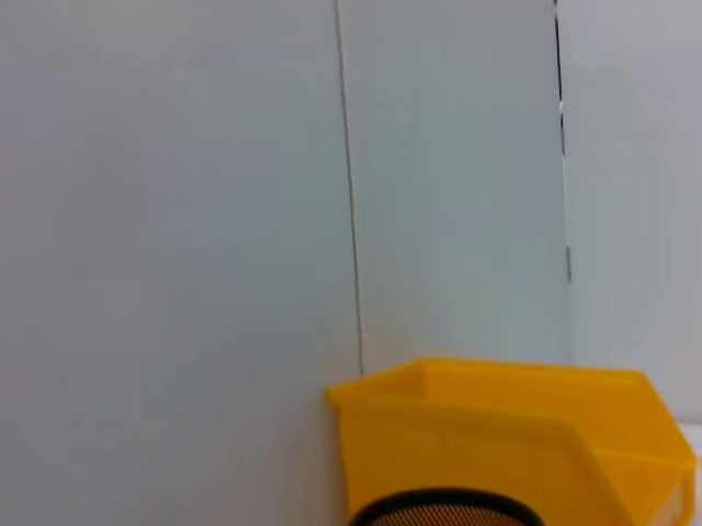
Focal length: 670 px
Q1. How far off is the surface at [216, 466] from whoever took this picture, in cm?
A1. 42.0

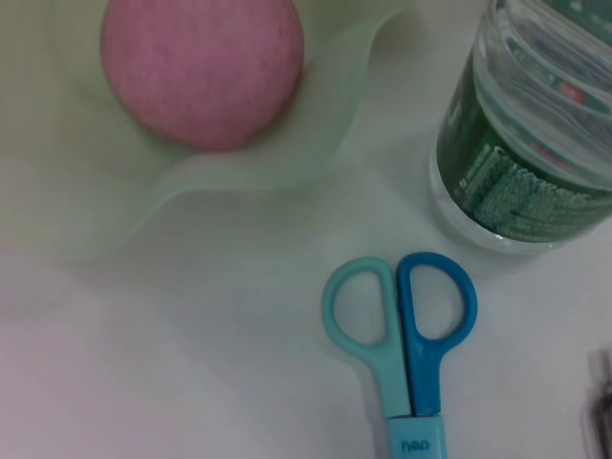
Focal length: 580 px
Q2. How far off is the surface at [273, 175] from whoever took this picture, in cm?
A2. 17.3

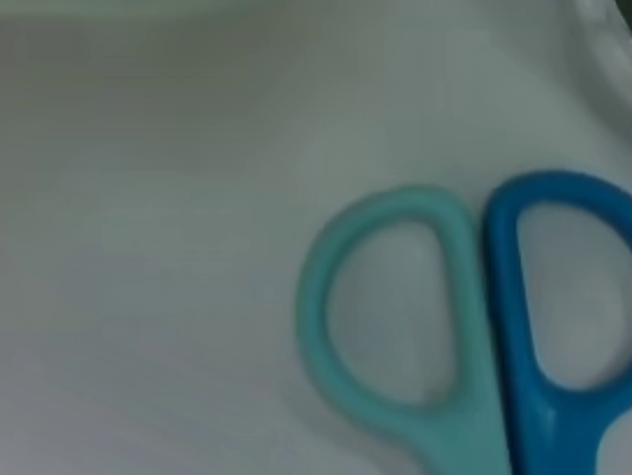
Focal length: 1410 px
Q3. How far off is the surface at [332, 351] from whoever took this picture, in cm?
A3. 20.0

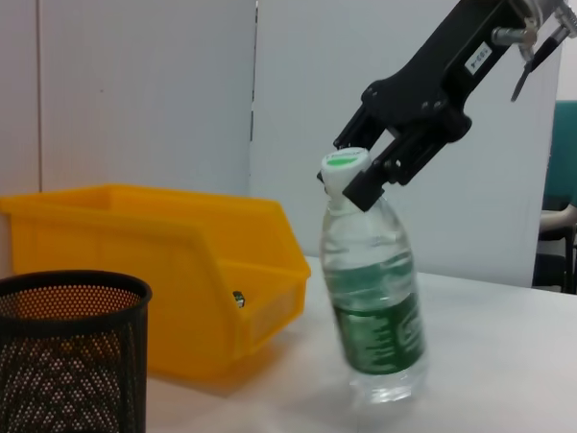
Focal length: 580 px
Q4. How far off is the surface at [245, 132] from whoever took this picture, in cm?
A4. 84.6

